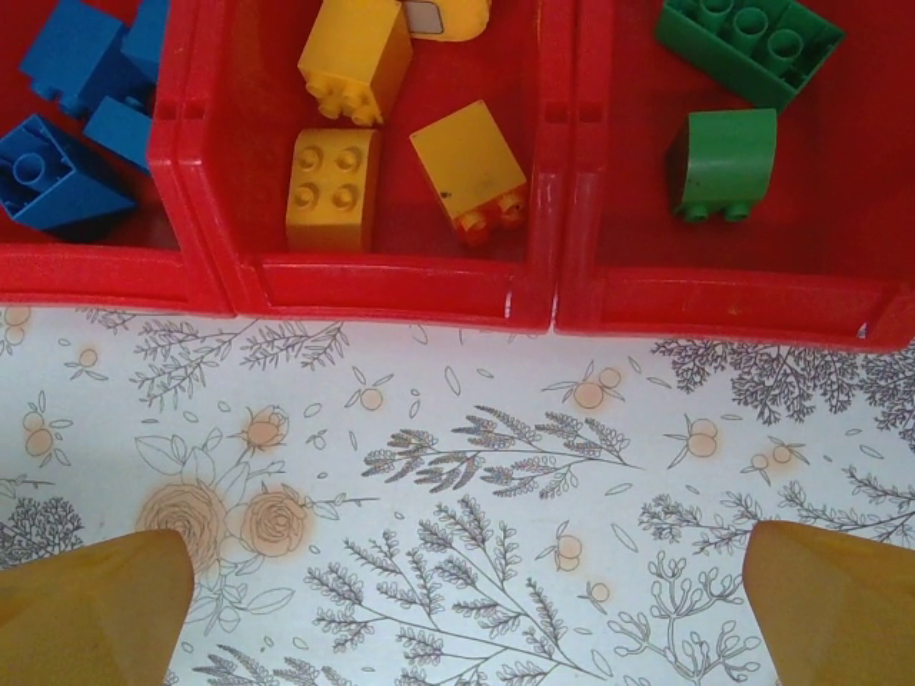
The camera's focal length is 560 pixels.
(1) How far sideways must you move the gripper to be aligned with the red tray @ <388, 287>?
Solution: left by 27 millimeters
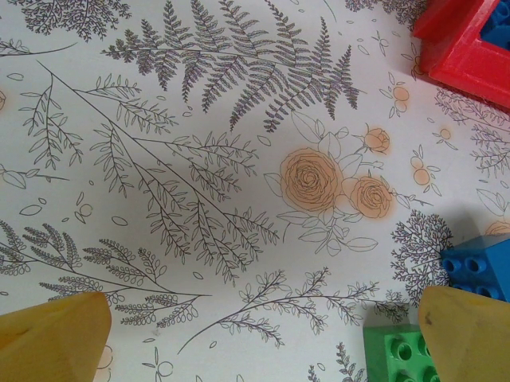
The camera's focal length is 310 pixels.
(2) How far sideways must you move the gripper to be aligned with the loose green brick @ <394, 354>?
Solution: right by 65 millimeters
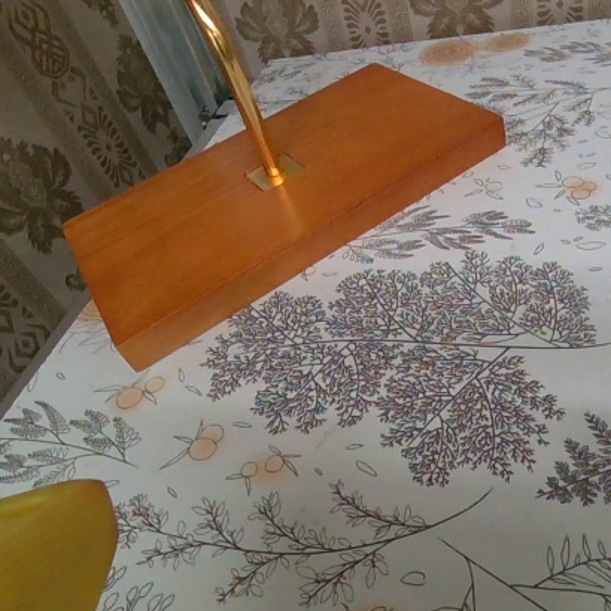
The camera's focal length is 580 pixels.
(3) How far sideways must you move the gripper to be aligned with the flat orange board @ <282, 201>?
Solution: left by 56 millimeters
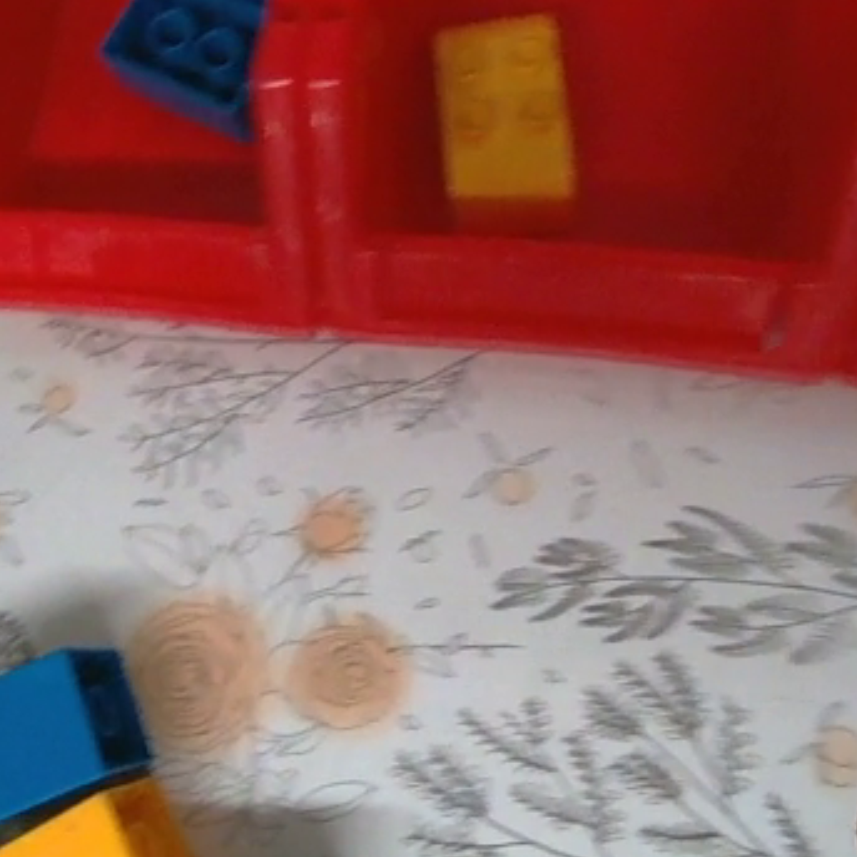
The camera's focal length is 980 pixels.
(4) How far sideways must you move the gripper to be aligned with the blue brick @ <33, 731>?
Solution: left by 81 millimeters
